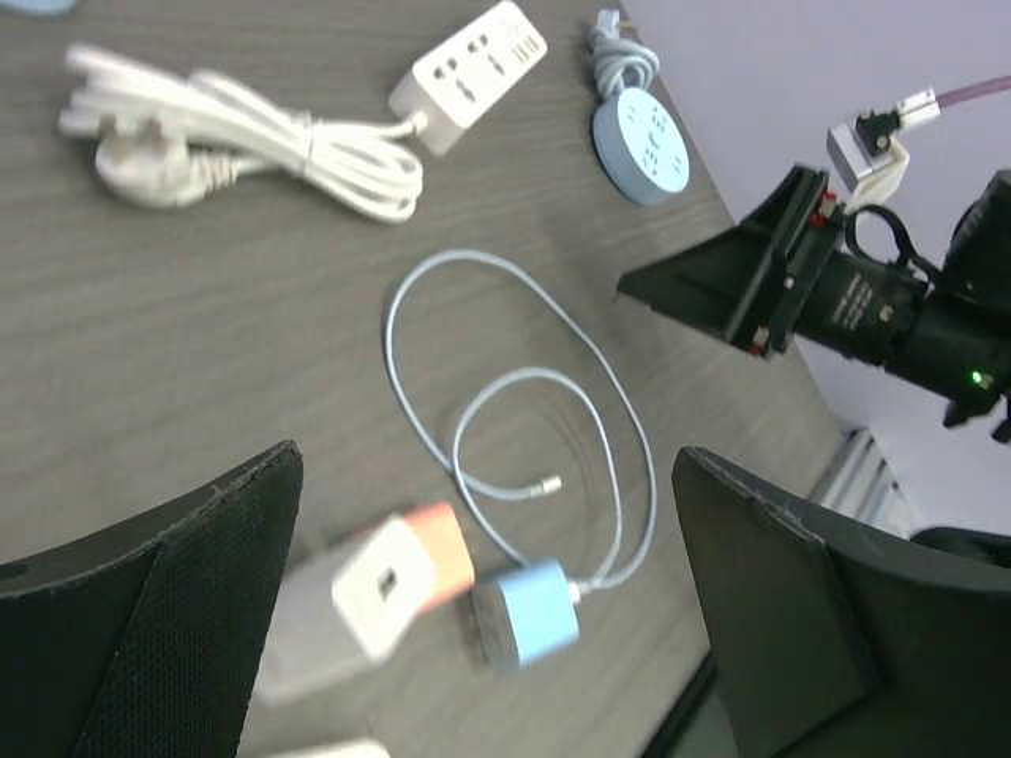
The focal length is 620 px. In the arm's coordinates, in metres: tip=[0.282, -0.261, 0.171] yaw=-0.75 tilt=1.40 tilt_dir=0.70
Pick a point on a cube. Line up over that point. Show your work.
Cube: pixel (528, 615)
Spot straight below the gripper: (273, 564)
Gap right in the picture: about 0.119 m
Gap up in the picture: about -0.013 m
Picture right, in the arm's axes = (cos(yaw), sin(yaw)) = (cos(-0.75), sin(-0.75)) = (0.732, -0.682)
Picture up, in the arm's axes = (-sin(yaw), cos(yaw)) = (0.682, 0.732)
Move = gap right * picture right + gap up * picture up = 0.119 * (0.732, -0.682) + (-0.013) * (0.682, 0.732) = (0.078, -0.091) m
Goal = tip + move = (0.282, -0.261) + (0.078, -0.091) = (0.360, -0.352) m
Length of the move = sqrt(0.078^2 + (-0.091)^2) = 0.120 m
Lined up to begin with (within 0.02 m)? 0.120 >= 0.02, so no
